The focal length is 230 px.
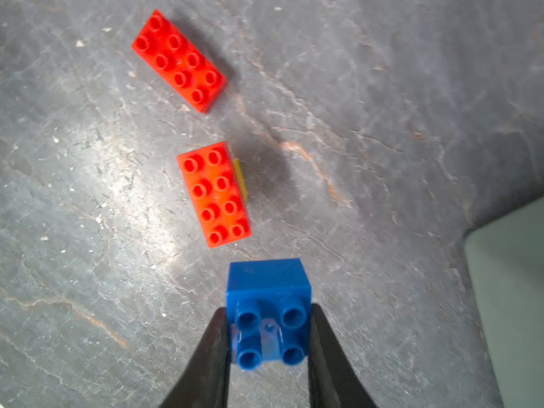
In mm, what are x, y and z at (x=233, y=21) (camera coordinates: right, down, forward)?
(-31, -134, 176)

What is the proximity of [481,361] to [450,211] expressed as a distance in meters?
0.20

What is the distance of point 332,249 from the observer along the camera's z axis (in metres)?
0.23

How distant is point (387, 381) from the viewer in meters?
0.29

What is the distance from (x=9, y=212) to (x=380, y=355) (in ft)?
1.33

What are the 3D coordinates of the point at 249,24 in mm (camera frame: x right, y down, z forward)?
(-18, -133, 178)

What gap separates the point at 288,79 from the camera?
190 millimetres

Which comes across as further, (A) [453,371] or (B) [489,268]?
(A) [453,371]

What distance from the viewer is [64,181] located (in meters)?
0.20

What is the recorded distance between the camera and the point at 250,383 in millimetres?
275

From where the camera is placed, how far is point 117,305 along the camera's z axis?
23.5cm

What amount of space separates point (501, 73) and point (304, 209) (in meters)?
0.21

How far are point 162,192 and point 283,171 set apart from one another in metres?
0.11

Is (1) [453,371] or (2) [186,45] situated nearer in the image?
(2) [186,45]

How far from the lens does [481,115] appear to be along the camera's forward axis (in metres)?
0.21

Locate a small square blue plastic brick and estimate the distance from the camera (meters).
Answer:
[268, 283], 0.088 meters

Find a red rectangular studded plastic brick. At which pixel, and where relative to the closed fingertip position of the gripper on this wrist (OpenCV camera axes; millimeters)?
[214, 194], offset (-37, -54, 57)

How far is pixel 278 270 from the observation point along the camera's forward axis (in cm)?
9.7

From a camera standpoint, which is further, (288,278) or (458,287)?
(458,287)
